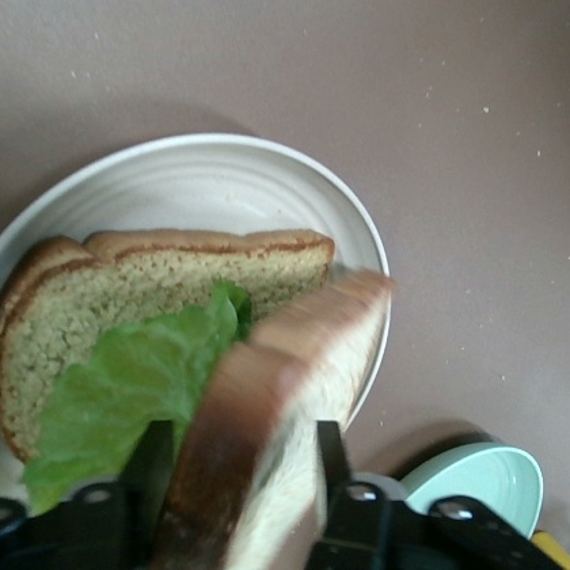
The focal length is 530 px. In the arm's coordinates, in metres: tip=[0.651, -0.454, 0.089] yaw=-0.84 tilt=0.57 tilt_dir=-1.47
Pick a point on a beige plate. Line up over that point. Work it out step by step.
Beige plate: pixel (179, 183)
Going straight down, the gripper lands at: (244, 449)
Gap right in the image ≈ 0.012 m, ignoring height (the point only appears left of the landing spot because of the viewpoint)
Gap up in the image ≈ 0.063 m
Image right, in the arm's axes = (cos(yaw), sin(yaw)) = (cos(-0.84), sin(-0.84)) = (0.667, -0.745)
Image up, in the arm's axes = (-sin(yaw), cos(yaw)) = (0.745, 0.667)
Move = gap right * image right + gap up * image up = 0.012 * (0.667, -0.745) + 0.063 * (0.745, 0.667) = (0.055, 0.033) m
New position = tip + move = (0.651, -0.454) + (0.055, 0.033) = (0.706, -0.421) m
Distance to move = sqrt(0.055^2 + 0.033^2) = 0.064 m
Already lined up (within 0.02 m)? 0.064 >= 0.02, so no
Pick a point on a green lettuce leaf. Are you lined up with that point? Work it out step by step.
Green lettuce leaf: pixel (130, 387)
Going straight down, the gripper lands at: (244, 449)
Gap right in the image ≈ -0.027 m
Gap up in the image ≈ 0.012 m
Image right, in the arm's axes = (cos(yaw), sin(yaw)) = (cos(-0.84), sin(-0.84)) = (0.667, -0.745)
Image up, in the arm's axes = (-sin(yaw), cos(yaw)) = (0.745, 0.667)
Move = gap right * image right + gap up * image up = -0.027 * (0.667, -0.745) + 0.012 * (0.745, 0.667) = (-0.009, 0.028) m
New position = tip + move = (0.651, -0.454) + (-0.009, 0.028) = (0.642, -0.426) m
Distance to move = sqrt((-0.009)^2 + 0.028^2) = 0.029 m
Lined up (within 0.02 m)? 0.029 >= 0.02, so no
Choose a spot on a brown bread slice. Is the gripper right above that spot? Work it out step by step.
Brown bread slice: pixel (111, 300)
Going straight down, the gripper lands at: (244, 449)
Gap right in the image ≈ -0.023 m
Gap up in the image ≈ 0.028 m
Image right, in the arm's axes = (cos(yaw), sin(yaw)) = (cos(-0.84), sin(-0.84)) = (0.667, -0.745)
Image up, in the arm's axes = (-sin(yaw), cos(yaw)) = (0.745, 0.667)
Move = gap right * image right + gap up * image up = -0.023 * (0.667, -0.745) + 0.028 * (0.745, 0.667) = (0.006, 0.036) m
New position = tip + move = (0.651, -0.454) + (0.006, 0.036) = (0.657, -0.418) m
Distance to move = sqrt(0.006^2 + 0.036^2) = 0.036 m
Lined up (within 0.02 m)? 0.036 >= 0.02, so no
